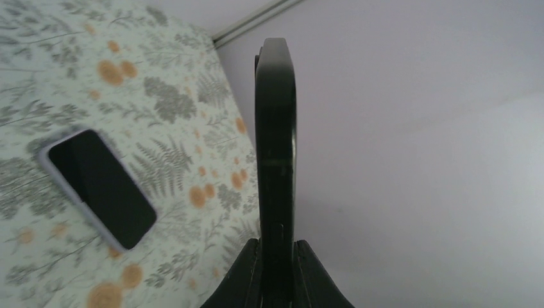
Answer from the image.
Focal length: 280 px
A string stretched from the point at (65, 236) to the pale-rimmed phone near (99, 186) would measure 63 millimeters.
The estimated depth of the point at (401, 138) from the camera is 694 millimeters.
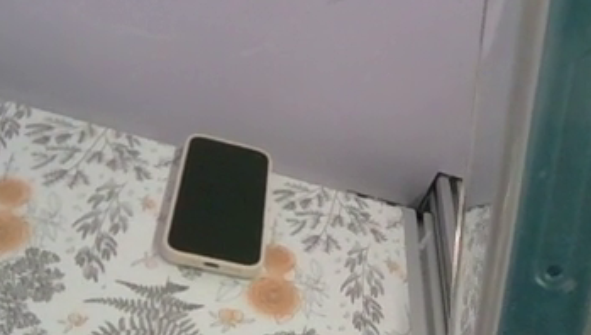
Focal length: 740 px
A string stretched from the cased phone near (563, 183) to the pale case near (217, 202) would measure 542 millimeters.
The estimated depth of the point at (109, 173) from the camera is 602 millimeters.
